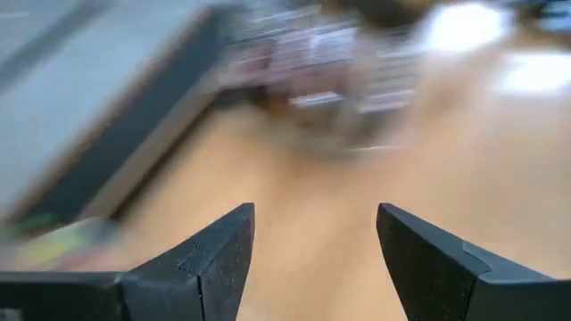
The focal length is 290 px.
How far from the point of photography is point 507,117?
0.414 metres

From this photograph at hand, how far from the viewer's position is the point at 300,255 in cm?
31.3

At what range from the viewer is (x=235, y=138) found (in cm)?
35.9

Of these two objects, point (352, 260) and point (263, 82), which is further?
point (263, 82)

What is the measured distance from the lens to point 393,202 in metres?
0.347

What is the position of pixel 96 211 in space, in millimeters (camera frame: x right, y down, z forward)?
(-207, 52, 310)

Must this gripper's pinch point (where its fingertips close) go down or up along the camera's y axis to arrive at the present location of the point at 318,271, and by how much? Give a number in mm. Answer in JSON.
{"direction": "down", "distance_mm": 96}

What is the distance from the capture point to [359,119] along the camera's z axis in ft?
1.265

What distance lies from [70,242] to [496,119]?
1.821ft

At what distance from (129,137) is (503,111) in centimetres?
51.2

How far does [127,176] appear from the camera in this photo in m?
0.328

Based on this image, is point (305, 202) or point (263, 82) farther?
point (263, 82)

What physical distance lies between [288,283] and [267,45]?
1.025 ft

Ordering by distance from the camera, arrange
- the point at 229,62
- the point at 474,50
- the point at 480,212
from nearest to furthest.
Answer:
the point at 480,212, the point at 229,62, the point at 474,50

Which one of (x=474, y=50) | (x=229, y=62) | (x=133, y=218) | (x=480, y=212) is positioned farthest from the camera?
(x=474, y=50)

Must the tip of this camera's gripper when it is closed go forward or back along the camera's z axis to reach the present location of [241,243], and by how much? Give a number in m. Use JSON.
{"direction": "back", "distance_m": 0.024}

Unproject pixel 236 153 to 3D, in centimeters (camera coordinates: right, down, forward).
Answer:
(-6.2, -1.2, 35.2)

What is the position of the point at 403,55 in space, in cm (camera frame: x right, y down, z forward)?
(17.7, -16.5, 44.0)

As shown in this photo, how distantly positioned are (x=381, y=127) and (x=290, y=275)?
222mm

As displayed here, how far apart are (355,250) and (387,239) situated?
0.788 feet

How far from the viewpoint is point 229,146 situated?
35.4cm

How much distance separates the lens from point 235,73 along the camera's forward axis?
396mm

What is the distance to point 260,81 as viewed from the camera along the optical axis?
38.1 cm

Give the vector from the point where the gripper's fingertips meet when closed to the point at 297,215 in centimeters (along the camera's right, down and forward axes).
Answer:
(0.1, 4.0, 22.1)

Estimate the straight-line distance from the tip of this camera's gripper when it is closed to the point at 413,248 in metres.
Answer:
0.039

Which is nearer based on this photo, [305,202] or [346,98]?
[305,202]

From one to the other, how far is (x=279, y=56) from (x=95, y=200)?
0.290m
